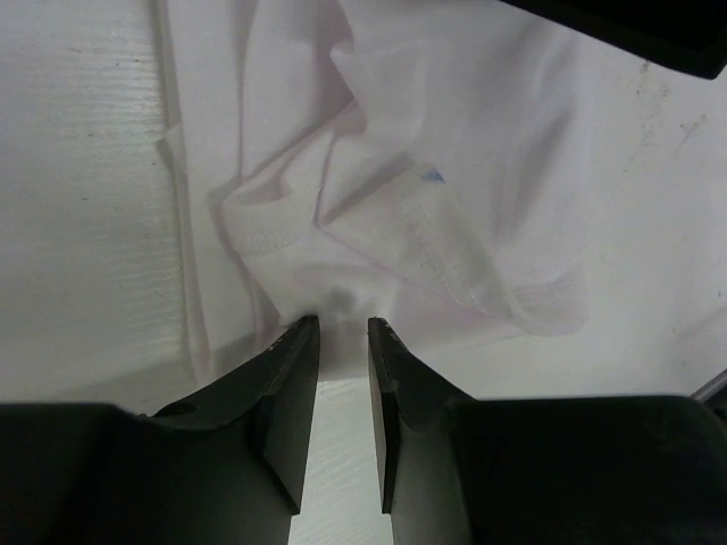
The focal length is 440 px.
Prompt: depth of the spot at pixel <628, 318>
Response: 12.2 inches

Prompt: What's the camera depth reading for the spot at pixel <651, 474>?
Response: 1.2 inches

Prompt: What is the distance between the camera and the spot at pixel <295, 198>?
Response: 5.8 inches

Prompt: Under 3 inches from the camera, the spot at pixel <328, 408>? Yes or no?
Response: No

Prompt: I want to know how far the spot at pixel <156, 232> is from the camera.
Response: 5.3 inches

Prompt: which of the spot at pixel <105, 226> and the spot at pixel <427, 58> does the camera see from farther away
Response: The spot at pixel <427, 58>

Prompt: what is distance between the spot at pixel <105, 226> and the spot at pixel <628, 318>
Response: 12.8 inches

